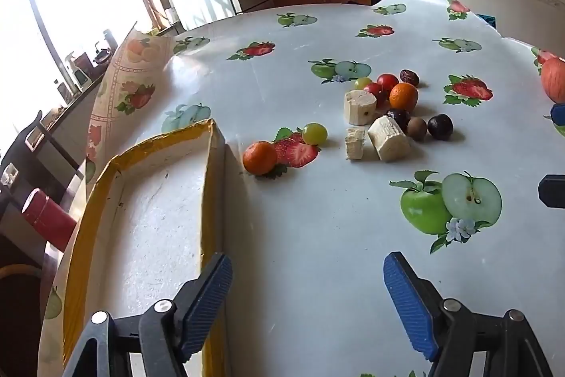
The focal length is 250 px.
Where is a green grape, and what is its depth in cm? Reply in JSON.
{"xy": [314, 132], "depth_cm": 25.0}
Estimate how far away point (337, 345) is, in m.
0.133
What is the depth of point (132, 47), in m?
0.381
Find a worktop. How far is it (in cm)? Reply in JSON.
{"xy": [320, 228], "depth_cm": 19.5}
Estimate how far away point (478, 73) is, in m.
0.273
